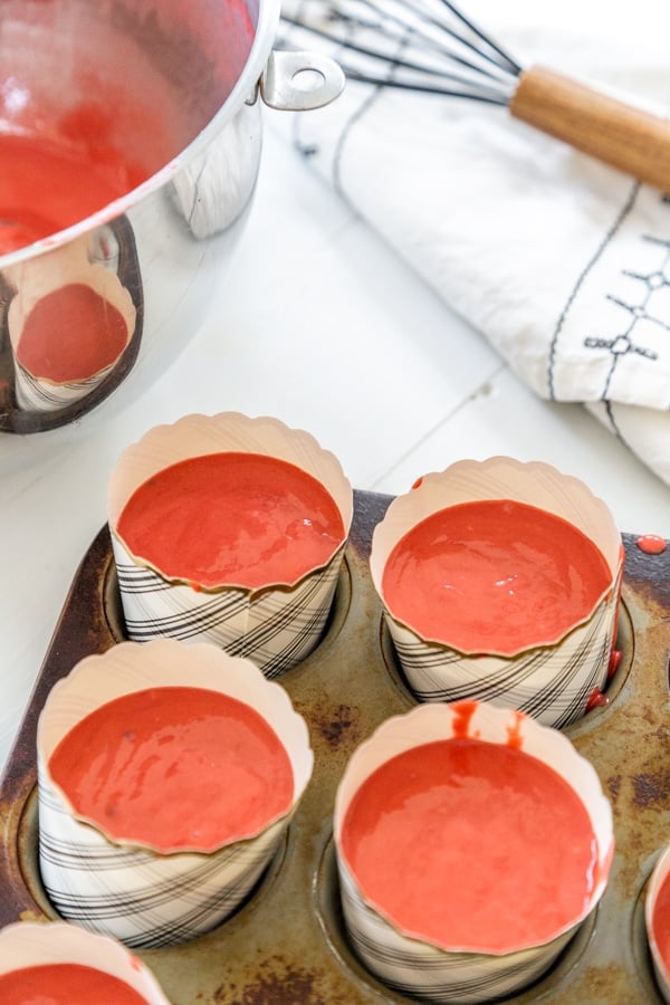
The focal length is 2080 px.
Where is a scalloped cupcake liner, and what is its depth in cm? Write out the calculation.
Pixel: (135, 869)
Edges: (126, 943), (191, 645)
Size in pixels = √((191 − 126)² + (943 − 645)²) = 305 px
Physical size ≈ 8.1 cm
Distance = focal length × physical size ÷ size in pixels = 2080 × 8.1 ÷ 305 = 55.2 cm
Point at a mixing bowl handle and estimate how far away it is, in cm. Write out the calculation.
Pixel: (300, 80)
Edges: (259, 83), (344, 78)
Size in pixels = √((344 − 259)² + (83 − 78)²) = 85 px
Physical size ≈ 2.5 cm
Distance = focal length × physical size ÷ size in pixels = 2080 × 2.5 ÷ 85 = 61.2 cm
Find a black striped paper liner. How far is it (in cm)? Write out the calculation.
Pixel: (141, 879)
Edges: (40, 861), (248, 892)
Size in pixels = √((248 − 40)² + (892 − 861)²) = 210 px
Physical size ≈ 5.5 cm
Distance = focal length × physical size ÷ size in pixels = 2080 × 5.5 ÷ 210 = 54.5 cm
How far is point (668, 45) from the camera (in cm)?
79.4
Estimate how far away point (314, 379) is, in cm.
74.1
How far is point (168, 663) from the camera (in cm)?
57.4
